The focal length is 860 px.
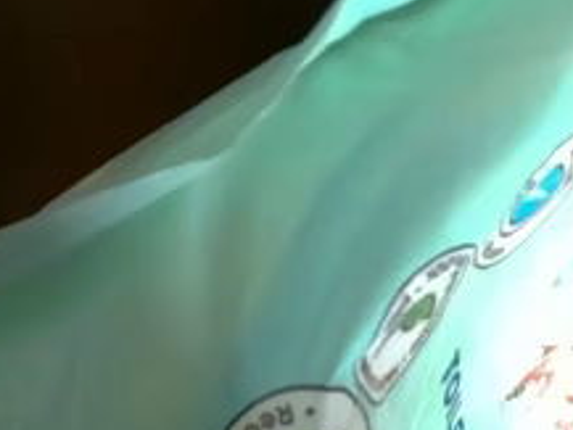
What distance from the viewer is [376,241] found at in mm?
79

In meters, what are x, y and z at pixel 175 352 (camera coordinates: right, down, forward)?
(-0.009, 0.012, 0.074)

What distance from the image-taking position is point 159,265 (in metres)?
0.073

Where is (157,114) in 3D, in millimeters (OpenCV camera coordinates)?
(-14, -11, 102)

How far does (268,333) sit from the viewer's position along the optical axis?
75 millimetres

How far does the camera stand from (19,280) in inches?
2.77

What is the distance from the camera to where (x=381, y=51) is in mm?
81

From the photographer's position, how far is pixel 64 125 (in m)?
0.097

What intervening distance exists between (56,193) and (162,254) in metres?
0.030

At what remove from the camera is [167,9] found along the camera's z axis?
0.099m

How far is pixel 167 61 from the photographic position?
0.331 ft

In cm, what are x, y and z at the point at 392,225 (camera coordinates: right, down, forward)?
(1.0, 0.1, 7.9)

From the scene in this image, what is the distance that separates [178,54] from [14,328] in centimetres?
4.2

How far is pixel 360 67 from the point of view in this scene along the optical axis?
0.262ft
